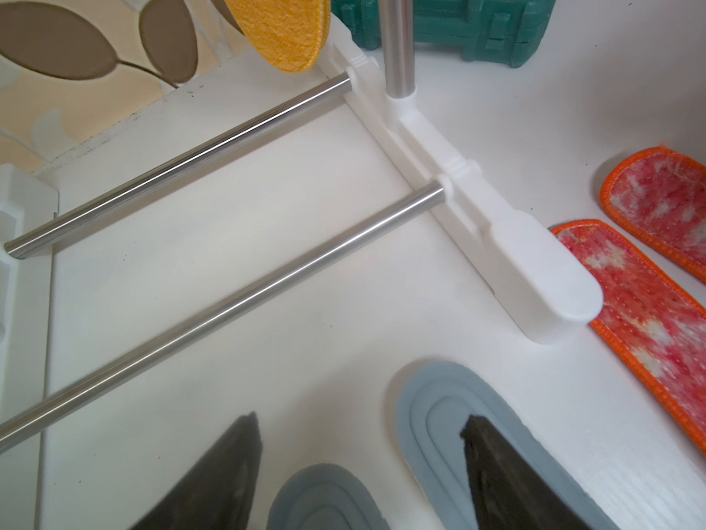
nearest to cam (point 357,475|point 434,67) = Point 357,475
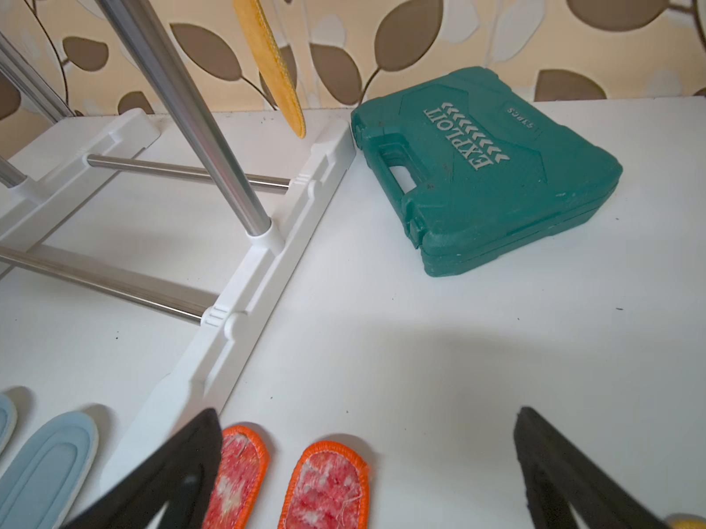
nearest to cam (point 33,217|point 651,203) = Point 651,203
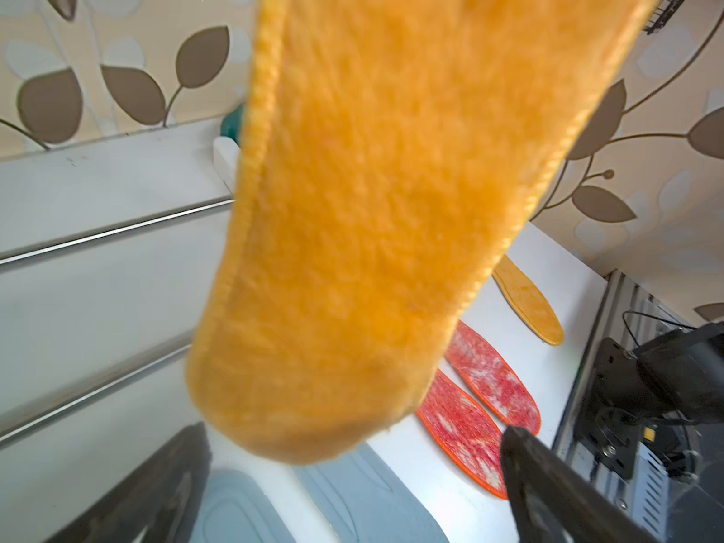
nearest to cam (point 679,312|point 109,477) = Point 109,477
